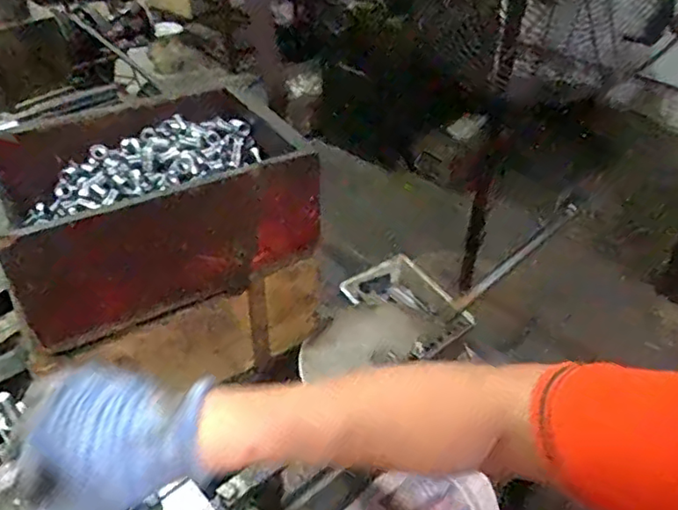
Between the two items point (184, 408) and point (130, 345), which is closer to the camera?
point (184, 408)

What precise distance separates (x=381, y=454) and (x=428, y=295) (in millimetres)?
580

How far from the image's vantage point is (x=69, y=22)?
4.071 feet

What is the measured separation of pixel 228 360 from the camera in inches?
31.36

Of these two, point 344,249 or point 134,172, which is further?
point 344,249

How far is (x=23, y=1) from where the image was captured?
3.816 ft

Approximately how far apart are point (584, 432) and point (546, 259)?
0.471m

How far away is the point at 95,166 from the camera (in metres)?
0.748

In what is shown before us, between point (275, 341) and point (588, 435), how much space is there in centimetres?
53.3

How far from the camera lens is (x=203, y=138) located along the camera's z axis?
2.528 feet

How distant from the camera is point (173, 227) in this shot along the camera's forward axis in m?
0.642

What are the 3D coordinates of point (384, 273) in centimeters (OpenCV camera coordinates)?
(7.2, 3.0, 95.3)

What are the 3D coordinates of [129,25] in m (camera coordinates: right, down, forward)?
(-0.487, -0.532, 1.351)

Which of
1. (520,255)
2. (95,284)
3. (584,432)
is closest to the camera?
(584,432)

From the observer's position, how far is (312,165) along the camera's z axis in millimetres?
673

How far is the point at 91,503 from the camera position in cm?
33.6

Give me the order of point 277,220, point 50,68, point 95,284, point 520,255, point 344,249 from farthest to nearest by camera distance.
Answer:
point 50,68, point 344,249, point 520,255, point 277,220, point 95,284

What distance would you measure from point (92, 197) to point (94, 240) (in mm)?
143

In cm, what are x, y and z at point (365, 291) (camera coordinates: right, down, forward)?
(4.2, 5.7, 93.7)

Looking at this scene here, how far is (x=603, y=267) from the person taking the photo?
764mm

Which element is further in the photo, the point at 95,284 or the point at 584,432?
the point at 95,284

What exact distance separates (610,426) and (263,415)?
0.209 meters

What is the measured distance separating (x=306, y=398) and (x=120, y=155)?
0.499 metres
